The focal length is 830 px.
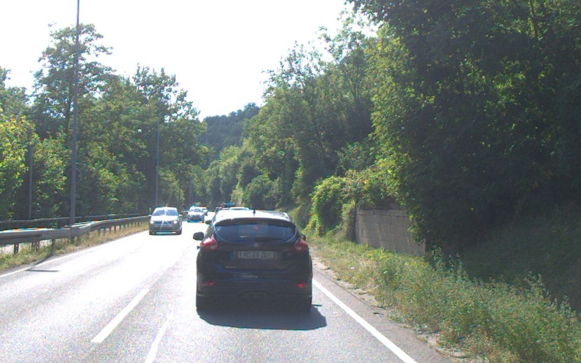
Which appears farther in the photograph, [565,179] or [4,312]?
[565,179]

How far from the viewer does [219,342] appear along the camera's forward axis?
9228 millimetres

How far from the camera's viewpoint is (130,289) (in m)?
15.3

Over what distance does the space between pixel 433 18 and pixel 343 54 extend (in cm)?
4092

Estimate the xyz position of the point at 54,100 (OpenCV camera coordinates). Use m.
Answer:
(-16.74, -5.49, 58.05)

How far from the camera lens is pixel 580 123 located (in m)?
15.3

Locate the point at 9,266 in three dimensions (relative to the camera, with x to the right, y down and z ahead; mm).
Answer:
(-6776, 1955, 19673)

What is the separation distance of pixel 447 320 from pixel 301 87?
155 ft

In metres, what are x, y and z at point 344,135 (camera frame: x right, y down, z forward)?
(3.57, -2.89, 55.52)

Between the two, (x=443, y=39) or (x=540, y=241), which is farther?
(x=443, y=39)

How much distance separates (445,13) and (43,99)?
40073mm

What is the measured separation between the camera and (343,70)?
60.2 metres

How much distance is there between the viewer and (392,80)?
19008 millimetres

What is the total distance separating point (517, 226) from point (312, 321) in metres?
6.80

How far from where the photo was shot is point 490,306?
8853 mm

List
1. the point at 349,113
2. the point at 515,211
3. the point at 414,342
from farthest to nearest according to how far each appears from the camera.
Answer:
1. the point at 349,113
2. the point at 515,211
3. the point at 414,342

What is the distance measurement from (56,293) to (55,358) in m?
6.22

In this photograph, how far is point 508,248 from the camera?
15.5 m

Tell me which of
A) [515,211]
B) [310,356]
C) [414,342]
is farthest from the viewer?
[515,211]

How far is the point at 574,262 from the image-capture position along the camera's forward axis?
12670mm

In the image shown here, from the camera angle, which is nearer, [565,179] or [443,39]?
[443,39]

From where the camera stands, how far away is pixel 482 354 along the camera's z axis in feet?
29.1

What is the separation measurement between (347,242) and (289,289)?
820 inches
